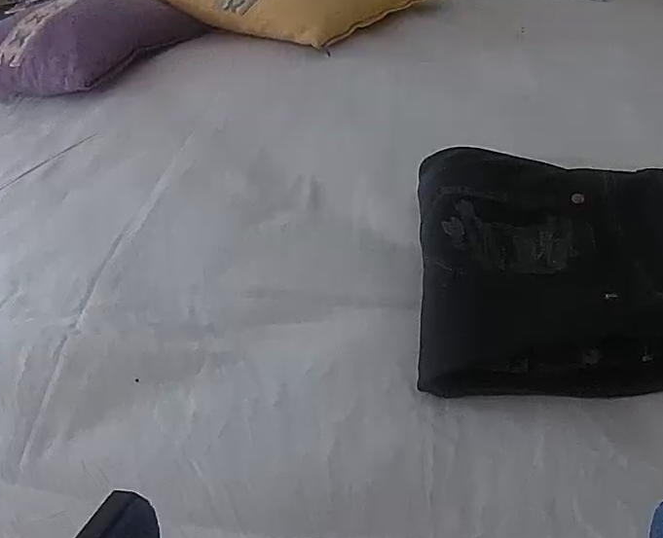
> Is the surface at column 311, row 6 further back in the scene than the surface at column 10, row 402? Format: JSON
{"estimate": true}
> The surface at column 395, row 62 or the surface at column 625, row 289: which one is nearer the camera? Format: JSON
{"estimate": "surface at column 625, row 289"}
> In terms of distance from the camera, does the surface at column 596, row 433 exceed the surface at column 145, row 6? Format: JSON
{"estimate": false}
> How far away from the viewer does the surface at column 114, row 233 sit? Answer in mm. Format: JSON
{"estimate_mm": 577}
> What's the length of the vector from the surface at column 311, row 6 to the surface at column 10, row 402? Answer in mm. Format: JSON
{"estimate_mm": 831}
